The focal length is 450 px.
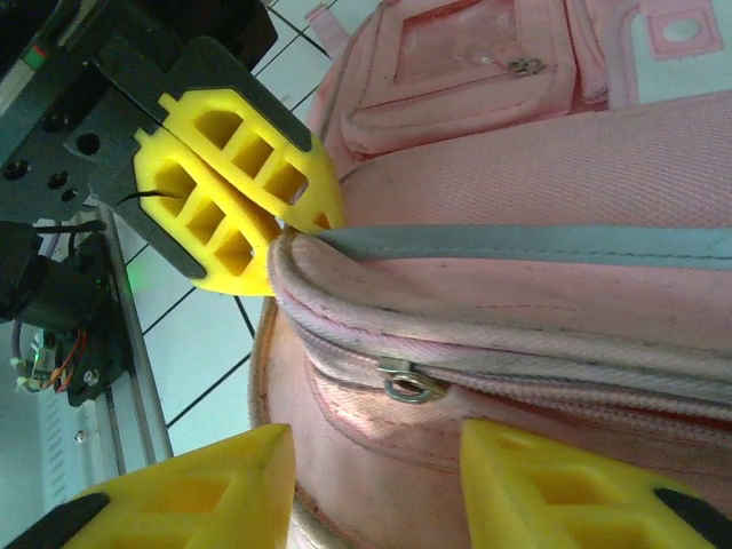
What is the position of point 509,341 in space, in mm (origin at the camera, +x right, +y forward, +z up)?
(26, 82, -11)

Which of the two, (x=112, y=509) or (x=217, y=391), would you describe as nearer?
(x=112, y=509)

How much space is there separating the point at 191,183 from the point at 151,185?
1.1 centimetres

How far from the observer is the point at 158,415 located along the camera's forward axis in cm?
35.6

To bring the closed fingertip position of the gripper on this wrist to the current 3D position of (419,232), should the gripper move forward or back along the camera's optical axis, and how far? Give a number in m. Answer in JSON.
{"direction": "forward", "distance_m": 0.032}

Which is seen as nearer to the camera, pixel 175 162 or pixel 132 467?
pixel 175 162

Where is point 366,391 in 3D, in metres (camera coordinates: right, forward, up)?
(0.000, 0.104, -0.026)

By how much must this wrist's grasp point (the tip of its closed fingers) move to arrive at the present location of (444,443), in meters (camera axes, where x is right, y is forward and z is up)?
(0.015, 0.005, -0.001)

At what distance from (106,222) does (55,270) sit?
0.122 meters

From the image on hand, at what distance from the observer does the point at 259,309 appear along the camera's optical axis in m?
0.354

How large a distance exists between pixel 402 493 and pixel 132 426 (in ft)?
1.108

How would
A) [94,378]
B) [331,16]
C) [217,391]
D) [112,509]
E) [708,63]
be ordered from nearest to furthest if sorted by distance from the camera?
[112,509] < [708,63] < [217,391] < [94,378] < [331,16]

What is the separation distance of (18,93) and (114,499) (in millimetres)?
104

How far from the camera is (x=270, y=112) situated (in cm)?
12.2

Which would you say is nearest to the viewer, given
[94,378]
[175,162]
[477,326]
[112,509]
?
[112,509]

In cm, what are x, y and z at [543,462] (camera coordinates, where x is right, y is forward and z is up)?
(2.8, 7.1, -2.9)

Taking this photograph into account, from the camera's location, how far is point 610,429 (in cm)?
8.6

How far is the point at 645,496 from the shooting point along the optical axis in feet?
0.198

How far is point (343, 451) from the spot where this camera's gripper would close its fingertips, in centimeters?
2.1

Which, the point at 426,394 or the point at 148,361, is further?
the point at 148,361

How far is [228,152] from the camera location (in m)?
0.122

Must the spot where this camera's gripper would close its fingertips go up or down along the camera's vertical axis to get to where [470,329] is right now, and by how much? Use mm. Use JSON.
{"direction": "up", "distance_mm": 25}

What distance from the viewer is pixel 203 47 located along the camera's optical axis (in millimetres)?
114

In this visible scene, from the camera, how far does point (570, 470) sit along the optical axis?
69mm

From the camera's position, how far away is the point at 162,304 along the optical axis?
0.410 m

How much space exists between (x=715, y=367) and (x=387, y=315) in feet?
0.188
